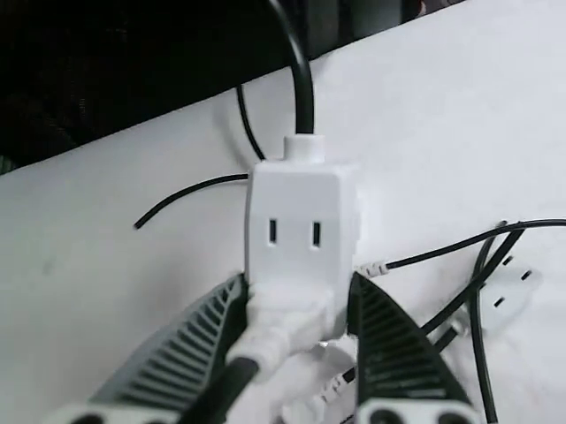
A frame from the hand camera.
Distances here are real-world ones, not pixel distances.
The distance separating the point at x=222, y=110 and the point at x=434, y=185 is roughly twenty centimetres.
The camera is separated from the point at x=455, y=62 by thirty-four centimetres.
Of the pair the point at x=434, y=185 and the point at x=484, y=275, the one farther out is the point at x=434, y=185.
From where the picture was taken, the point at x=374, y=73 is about thirty-five centimetres away.
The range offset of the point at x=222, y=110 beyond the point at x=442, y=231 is ten centimetres.
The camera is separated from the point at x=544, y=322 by twenty-three centimetres.
